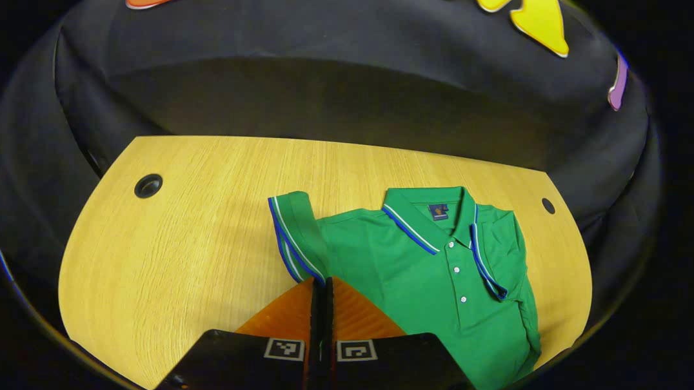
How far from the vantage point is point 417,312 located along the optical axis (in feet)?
0.556

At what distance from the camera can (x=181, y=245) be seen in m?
0.194

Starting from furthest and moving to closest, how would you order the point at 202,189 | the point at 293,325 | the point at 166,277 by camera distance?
the point at 202,189, the point at 166,277, the point at 293,325

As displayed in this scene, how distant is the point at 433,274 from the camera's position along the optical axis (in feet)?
0.670

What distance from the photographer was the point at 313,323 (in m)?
0.072

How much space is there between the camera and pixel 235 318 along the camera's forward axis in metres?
0.158

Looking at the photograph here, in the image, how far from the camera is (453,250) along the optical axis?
23.1 centimetres

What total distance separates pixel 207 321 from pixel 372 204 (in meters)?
0.275

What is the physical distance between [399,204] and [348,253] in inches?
4.22

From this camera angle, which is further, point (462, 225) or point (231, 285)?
point (462, 225)

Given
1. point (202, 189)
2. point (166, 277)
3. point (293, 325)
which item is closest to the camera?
point (293, 325)

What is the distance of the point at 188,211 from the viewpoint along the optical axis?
0.738ft

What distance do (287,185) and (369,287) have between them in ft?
0.624

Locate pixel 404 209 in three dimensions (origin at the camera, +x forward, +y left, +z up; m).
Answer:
(0.263, -0.076, -0.022)

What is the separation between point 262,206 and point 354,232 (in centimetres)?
12.6

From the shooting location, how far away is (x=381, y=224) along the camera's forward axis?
0.244 metres

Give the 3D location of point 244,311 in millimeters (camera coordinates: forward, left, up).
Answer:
(167, 105, -143)

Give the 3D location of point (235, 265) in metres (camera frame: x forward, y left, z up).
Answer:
(0.200, 0.126, -0.094)

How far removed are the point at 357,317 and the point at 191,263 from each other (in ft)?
0.727

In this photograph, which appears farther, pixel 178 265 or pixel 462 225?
pixel 462 225

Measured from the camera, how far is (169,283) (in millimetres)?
157

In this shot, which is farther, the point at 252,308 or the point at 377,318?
the point at 252,308

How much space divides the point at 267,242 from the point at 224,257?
5.9 cm
